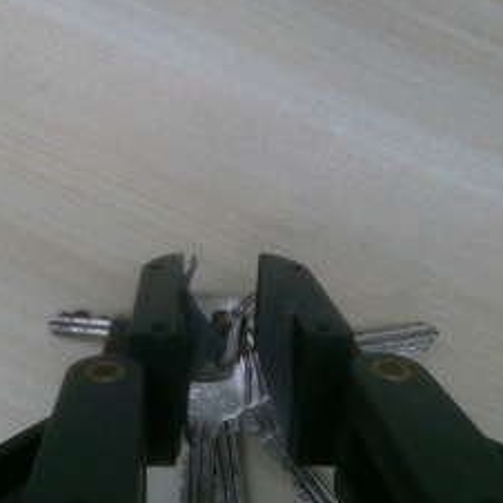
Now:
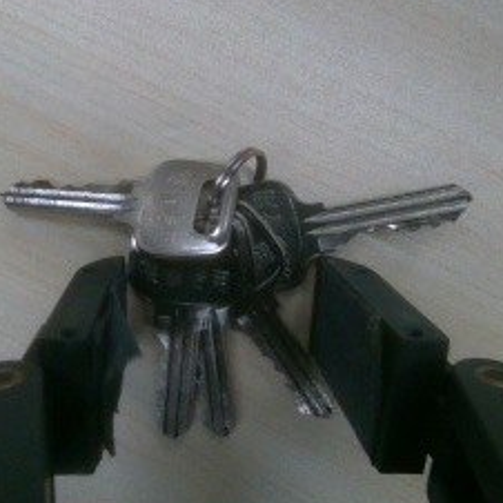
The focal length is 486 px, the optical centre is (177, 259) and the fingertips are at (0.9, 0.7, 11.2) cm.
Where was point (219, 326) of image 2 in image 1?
[231, 431]
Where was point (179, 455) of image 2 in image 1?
out of view
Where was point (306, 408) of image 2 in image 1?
out of view
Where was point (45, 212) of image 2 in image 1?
[84, 338]
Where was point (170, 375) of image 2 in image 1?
[191, 474]
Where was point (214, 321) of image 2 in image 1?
[227, 428]
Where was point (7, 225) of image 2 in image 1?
[52, 347]
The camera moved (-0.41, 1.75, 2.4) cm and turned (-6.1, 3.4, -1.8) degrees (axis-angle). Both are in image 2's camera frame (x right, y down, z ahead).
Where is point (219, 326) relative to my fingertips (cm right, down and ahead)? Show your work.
Match in image 1: (231, 431)
Lens distortion: small
With the camera's turn undone = (231, 431) rotated by (6.1, -3.4, 1.8) degrees = (196, 375)
Shift in y = 375 - 326 = 49 px
Pixels from centre = 375 - 259 = 116 px
Depth = (focal length * move down - pixels from centre * move ahead) / shift = (486 * 1.75 - 116 * 2.4) / 49 = (850.5 - 278.4) / 49 = 572.1 / 49 = 11.7 cm
Right of the camera = (x - centre x) * depth / focal length = (219 - 177) * 11.7 / 486 = 1.0 cm
Down from the camera = (y - centre y) * depth / focal length = (326 - 259) * 11.7 / 486 = 1.6 cm
From the fingertips = (right, down, depth) - fingertips = (1.0, 1.6, 11.7) - (0.9, 0.7, 11.2) = (0.1, 0.9, 0.5) cm
Between the fingers? maybe
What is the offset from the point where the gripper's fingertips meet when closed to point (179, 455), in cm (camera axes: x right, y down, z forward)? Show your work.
Match in image 1: out of view, so can't triangulate
Depth by eye ≈ 12.5 cm
Right of the camera = (x - centre x) * depth / focal length = (179 - 177) * 12.5 / 486 = 0.1 cm
Down from the camera = (y - centre y) * depth / focal length = (455 - 259) * 12.5 / 486 = 5.0 cm
From the fingertips = (right, down, depth) - fingertips = (0.1, 5.0, 12.5) - (0.9, 0.7, 11.2) = (-0.8, 4.3, 1.3) cm
Between the fingers? no
